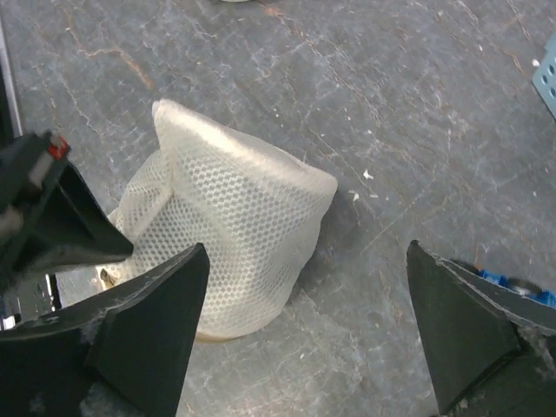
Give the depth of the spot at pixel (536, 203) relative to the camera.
0.323 metres
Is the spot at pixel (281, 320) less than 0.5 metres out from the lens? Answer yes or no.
Yes
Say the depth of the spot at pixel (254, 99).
0.419 metres
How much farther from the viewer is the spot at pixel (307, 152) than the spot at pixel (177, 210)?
0.094 metres
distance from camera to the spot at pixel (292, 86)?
0.411 metres
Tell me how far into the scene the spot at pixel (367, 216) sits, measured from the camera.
0.359 metres
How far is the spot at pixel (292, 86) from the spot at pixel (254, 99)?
0.045 metres
